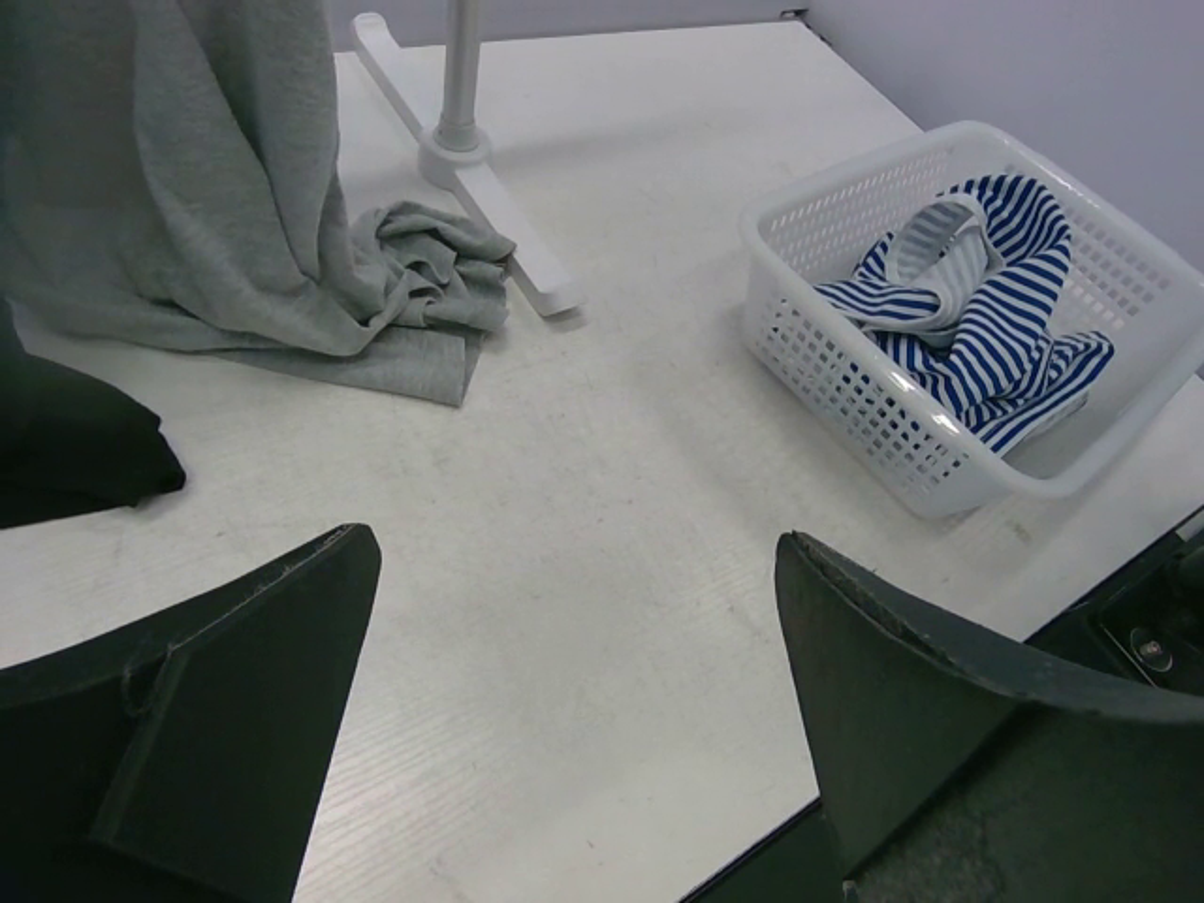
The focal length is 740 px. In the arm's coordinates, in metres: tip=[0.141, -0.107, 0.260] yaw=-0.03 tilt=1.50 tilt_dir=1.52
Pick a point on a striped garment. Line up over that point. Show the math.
Striped garment: at (979, 301)
Spot straight below the gripper: (464, 789)
Gap right in the picture ≈ 0.286 m
Gap up in the picture ≈ 0.285 m
Picture right, in the arm's axes = (cos(yaw), sin(yaw)) = (cos(-0.03), sin(-0.03)) = (1.000, -0.030)
Picture up, in the arm's axes = (-sin(yaw), cos(yaw)) = (0.030, 1.000)
Move = gap right × picture right + gap up × picture up = 0.286 × (1.000, -0.030) + 0.285 × (0.030, 1.000) = (0.295, 0.276) m
Goal = tip + move = (0.141, -0.107) + (0.295, 0.276) = (0.436, 0.169) m
Distance to move = √(0.295² + 0.276²) = 0.404 m
Lined up before moving (within 0.02 m)? 0.404 ≥ 0.02, so no
